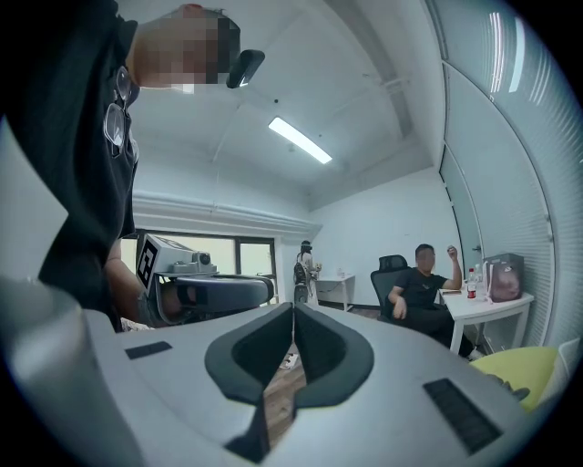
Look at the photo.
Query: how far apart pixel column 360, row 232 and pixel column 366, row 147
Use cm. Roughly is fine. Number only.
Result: 192
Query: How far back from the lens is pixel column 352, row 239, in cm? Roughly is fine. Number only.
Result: 287
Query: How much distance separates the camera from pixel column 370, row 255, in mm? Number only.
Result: 2563
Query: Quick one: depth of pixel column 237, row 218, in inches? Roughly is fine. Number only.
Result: 90
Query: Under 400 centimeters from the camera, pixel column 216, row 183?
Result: yes
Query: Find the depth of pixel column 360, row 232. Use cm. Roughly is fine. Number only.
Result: 276
